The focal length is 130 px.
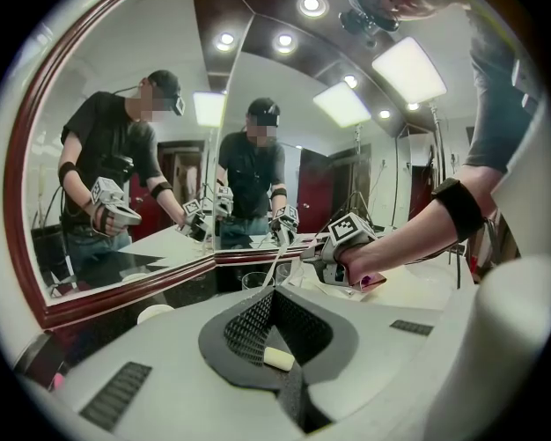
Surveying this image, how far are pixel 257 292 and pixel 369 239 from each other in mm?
263

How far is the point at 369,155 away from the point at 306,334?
6.819 ft

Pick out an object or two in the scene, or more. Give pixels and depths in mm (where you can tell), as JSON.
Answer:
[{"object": "toothbrush", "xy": [276, 262]}, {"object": "cups", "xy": [254, 280], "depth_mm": 319}]

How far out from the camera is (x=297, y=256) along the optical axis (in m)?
0.426

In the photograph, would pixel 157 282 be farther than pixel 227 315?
Yes

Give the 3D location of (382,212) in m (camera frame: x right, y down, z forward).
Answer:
(1.291, -0.092, 1.355)

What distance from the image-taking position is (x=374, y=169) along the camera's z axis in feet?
4.631

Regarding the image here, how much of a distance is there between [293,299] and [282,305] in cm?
1.6

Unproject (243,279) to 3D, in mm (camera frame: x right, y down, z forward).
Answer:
(-75, 139, 291)

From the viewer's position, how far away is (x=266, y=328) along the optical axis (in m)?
0.089

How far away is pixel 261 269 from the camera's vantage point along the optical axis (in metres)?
0.383

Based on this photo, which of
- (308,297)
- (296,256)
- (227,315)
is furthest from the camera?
(296,256)

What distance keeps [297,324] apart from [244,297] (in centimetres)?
4.2

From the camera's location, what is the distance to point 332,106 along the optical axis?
769 millimetres

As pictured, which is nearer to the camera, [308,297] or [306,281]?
[308,297]

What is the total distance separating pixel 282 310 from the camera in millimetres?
91

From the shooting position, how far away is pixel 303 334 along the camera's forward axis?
0.070 metres

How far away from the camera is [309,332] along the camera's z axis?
0.066 m
